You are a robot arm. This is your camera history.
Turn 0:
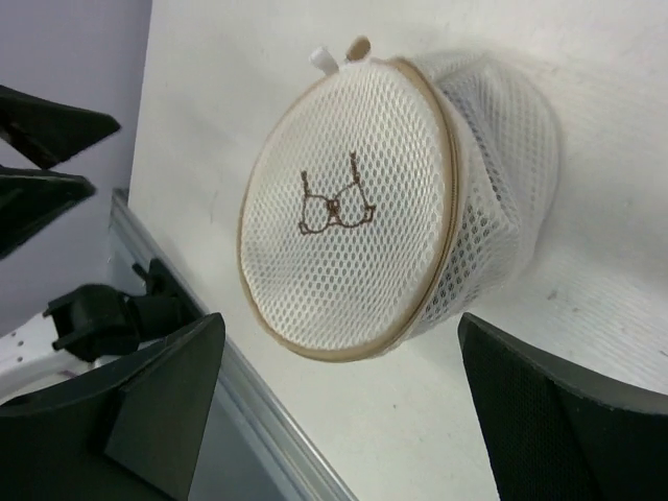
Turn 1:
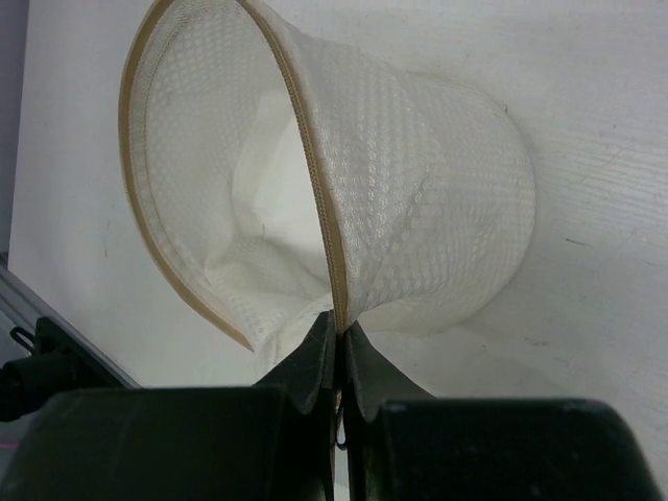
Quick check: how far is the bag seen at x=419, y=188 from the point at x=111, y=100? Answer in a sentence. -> The distance is about 43.5 cm.
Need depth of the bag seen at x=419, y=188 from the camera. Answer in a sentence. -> The bag seen at x=419, y=188 sits about 13.9 cm away.
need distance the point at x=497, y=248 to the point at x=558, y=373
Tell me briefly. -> Around 8.1 cm.
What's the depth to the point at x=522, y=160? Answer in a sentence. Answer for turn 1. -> The camera is 21.2 cm from the point at x=522, y=160.
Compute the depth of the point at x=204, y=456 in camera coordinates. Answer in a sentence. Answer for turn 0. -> That's 60.5 cm.
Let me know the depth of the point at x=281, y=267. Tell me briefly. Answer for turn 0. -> 24.3 cm or so.
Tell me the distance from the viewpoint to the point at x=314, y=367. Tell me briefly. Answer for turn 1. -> 9.1 cm.
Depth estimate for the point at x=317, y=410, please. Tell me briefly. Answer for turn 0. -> 41.0 cm.
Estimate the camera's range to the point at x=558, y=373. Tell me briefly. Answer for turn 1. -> About 21.9 cm from the camera.
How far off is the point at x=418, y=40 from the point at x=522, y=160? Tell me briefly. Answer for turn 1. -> Estimated: 10.4 cm.
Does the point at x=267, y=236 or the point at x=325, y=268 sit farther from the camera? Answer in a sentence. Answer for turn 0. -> I'd go with the point at x=267, y=236.
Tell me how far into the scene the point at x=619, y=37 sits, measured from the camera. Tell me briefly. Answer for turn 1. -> 19.7 cm.
